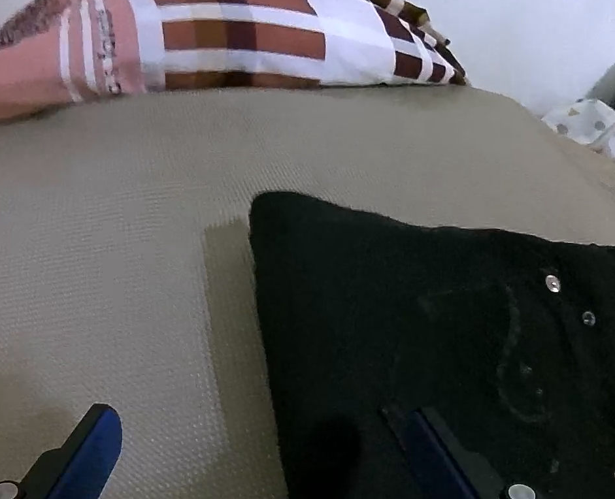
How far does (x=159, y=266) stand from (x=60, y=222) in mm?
83

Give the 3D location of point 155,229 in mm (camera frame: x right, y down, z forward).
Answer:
(-92, -14, 233)

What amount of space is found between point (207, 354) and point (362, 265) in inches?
3.32

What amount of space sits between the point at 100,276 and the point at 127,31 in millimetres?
244

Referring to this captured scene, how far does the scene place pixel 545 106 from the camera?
80.4cm

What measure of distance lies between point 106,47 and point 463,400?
1.238ft

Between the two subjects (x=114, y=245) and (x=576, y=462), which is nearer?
(x=576, y=462)

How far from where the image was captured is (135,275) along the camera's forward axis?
0.205 meters

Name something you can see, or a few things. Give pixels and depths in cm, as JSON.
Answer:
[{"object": "pants", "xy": [443, 352], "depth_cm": 17.1}, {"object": "checked pillow", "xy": [232, 32], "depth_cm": 34.1}]

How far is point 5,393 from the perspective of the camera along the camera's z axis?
0.140m

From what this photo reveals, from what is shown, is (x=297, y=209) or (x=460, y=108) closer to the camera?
(x=297, y=209)

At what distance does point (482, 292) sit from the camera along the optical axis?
192 mm

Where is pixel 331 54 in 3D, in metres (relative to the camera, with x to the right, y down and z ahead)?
(0.030, -0.212, 0.400)

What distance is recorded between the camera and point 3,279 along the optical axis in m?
0.184

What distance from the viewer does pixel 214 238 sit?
236 mm

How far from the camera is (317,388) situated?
14.9cm

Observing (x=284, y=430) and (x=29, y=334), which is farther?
(x=29, y=334)

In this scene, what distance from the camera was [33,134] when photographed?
29.5 cm
